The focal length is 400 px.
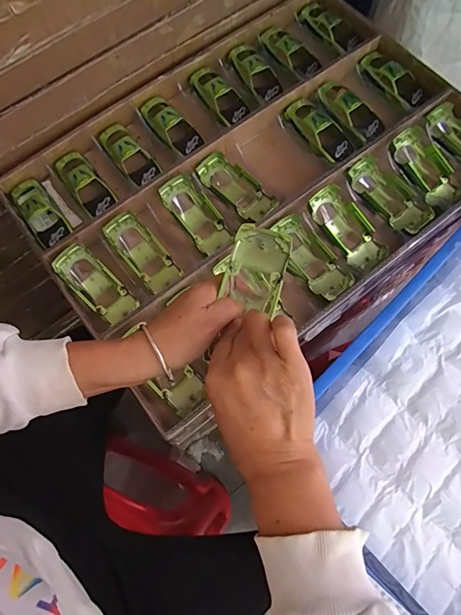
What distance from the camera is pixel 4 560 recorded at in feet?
1.019

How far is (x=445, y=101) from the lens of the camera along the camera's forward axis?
617 mm

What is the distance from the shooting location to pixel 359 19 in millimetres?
686

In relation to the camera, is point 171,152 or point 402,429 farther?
point 171,152

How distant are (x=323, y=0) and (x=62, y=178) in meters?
0.551

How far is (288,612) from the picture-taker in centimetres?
22.7

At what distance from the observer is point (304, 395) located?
0.286 meters

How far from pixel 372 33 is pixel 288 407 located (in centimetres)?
69.4

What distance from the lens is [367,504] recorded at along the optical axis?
45.1 centimetres

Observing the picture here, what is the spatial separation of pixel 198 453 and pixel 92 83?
76.8cm

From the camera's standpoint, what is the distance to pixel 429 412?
0.494m

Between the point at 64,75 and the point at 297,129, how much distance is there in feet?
1.138

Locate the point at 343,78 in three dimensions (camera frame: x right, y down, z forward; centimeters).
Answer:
(18.6, -37.7, 65.4)

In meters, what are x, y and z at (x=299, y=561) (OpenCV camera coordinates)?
(0.042, 0.154, 0.241)

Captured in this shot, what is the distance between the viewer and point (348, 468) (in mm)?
470

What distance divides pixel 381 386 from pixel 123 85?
58.4cm

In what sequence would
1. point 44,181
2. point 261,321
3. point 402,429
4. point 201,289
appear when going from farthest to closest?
point 44,181 > point 402,429 > point 201,289 > point 261,321

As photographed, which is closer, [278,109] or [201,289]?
[201,289]

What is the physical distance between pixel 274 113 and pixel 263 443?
21.01 inches

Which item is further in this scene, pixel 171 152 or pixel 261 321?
pixel 171 152

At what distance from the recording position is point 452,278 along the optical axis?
55.5 centimetres

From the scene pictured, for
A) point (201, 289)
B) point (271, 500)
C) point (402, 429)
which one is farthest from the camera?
point (402, 429)

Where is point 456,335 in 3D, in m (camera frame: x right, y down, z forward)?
(0.301, 0.037, 0.528)
